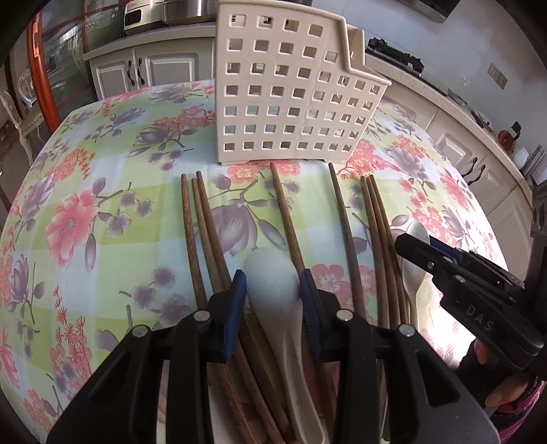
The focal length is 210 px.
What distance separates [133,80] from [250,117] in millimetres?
913

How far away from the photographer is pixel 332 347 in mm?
66

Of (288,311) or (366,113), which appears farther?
(366,113)

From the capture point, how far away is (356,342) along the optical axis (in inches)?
2.42

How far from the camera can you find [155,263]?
0.434 ft

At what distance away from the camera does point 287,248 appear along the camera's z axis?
155mm

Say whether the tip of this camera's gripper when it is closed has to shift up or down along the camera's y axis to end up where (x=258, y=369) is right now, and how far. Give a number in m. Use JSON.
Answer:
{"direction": "down", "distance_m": 0.052}

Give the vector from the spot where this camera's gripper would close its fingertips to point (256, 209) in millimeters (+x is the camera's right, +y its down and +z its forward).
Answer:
(-12, -47, 39)

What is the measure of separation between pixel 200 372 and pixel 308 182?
17.7cm

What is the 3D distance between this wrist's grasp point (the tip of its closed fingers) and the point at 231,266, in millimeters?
31

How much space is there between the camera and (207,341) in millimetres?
68

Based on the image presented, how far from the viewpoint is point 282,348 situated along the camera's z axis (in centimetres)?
10.9

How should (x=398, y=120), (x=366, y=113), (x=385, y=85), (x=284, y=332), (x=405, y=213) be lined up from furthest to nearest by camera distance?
(x=398, y=120)
(x=405, y=213)
(x=366, y=113)
(x=385, y=85)
(x=284, y=332)

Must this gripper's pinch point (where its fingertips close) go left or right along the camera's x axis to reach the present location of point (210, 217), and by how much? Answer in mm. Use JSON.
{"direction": "left", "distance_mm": 47}

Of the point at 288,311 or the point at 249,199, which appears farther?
the point at 249,199

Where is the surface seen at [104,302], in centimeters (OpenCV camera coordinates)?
(-12.1, 5.6, 10.8)

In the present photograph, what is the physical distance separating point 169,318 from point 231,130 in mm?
149

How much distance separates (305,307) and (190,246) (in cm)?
8.8

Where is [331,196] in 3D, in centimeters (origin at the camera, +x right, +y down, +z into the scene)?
(5.5, -2.6, 19.1)

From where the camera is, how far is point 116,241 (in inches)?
5.27

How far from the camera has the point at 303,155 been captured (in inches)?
7.80

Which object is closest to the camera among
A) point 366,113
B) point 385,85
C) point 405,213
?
point 385,85

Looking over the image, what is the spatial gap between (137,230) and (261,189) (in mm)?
110

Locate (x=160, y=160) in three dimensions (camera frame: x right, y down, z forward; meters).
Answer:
(-0.114, -0.065, 0.185)

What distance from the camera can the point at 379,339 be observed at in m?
0.07

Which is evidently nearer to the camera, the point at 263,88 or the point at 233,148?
the point at 263,88

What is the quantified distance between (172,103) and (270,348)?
32.8cm
